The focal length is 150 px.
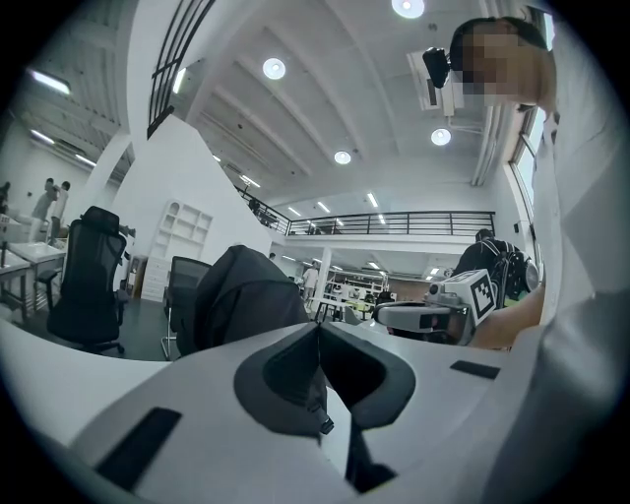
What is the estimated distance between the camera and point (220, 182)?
3042mm

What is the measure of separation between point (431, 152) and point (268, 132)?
6399 millimetres

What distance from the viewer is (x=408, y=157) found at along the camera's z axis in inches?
185.54

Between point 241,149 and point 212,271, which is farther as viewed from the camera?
point 241,149

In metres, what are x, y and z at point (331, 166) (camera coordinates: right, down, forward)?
(0.769, -4.087, 6.590)

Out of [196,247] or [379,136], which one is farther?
[379,136]

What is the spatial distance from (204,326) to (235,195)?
407.1cm

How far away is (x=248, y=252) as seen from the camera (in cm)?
29.6

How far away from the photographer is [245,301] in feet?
0.710

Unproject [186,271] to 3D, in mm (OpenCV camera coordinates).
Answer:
(-1412, 220, 1323)

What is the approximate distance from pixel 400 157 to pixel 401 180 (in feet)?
3.247

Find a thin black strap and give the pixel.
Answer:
(358,462)

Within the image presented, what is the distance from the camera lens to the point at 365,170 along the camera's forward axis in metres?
6.078

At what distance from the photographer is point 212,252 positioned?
297.3 centimetres

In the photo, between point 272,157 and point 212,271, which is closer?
point 212,271

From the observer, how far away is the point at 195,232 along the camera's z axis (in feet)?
8.697

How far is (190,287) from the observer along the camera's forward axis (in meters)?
1.305

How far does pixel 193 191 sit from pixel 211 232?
0.996 meters
